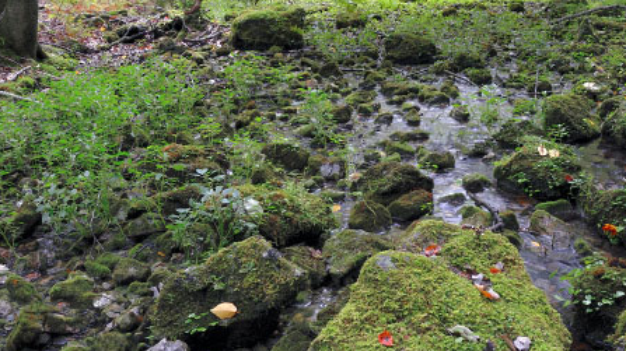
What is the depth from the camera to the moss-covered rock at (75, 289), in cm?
342.0
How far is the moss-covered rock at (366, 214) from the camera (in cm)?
444.5
